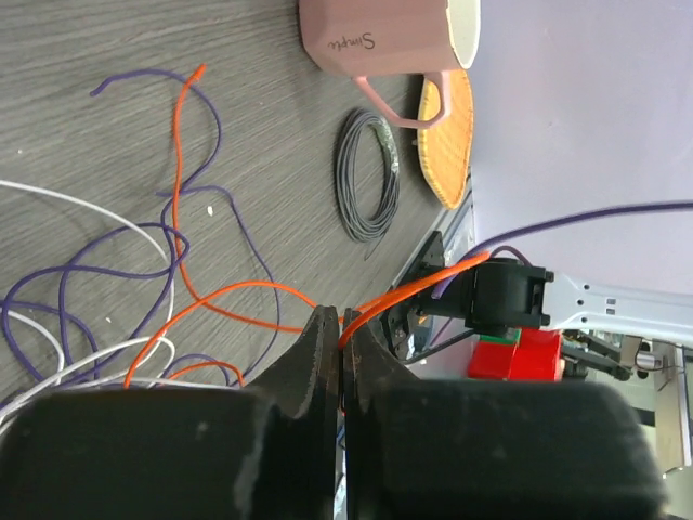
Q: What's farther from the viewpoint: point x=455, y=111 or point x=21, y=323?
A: point x=455, y=111
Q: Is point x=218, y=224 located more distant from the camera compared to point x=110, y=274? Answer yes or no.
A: yes
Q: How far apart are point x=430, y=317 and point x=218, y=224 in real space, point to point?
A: roughly 41.3 cm
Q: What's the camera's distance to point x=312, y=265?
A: roughly 33.8 cm
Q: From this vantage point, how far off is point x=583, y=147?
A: roughly 65.2 cm
